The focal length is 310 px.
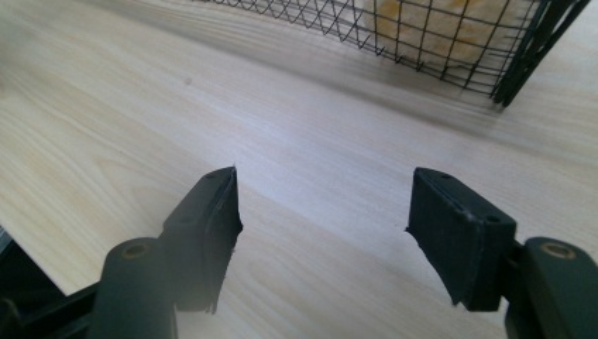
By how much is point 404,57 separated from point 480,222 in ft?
0.45

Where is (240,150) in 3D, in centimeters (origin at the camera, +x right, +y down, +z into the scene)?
(-3.4, -1.2, 18.3)

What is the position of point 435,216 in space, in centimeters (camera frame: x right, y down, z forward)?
(3.9, 1.3, 8.8)

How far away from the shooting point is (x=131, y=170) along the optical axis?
0.20m

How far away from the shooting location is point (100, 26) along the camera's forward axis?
0.868 feet

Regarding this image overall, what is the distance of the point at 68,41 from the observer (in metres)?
0.27

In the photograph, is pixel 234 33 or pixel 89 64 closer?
pixel 234 33

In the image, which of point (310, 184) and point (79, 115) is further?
point (79, 115)

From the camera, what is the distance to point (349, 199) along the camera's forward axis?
15.7cm

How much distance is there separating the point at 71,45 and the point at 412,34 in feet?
0.92

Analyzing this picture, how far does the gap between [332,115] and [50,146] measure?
0.21m

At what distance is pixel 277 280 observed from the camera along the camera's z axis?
15.1cm

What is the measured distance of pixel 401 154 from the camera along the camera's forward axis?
0.16 metres

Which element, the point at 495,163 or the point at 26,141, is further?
the point at 26,141

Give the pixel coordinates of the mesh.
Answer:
(452, 21)

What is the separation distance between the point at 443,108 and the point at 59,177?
251 millimetres

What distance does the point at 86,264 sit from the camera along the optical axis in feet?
0.59

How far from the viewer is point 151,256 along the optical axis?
64mm
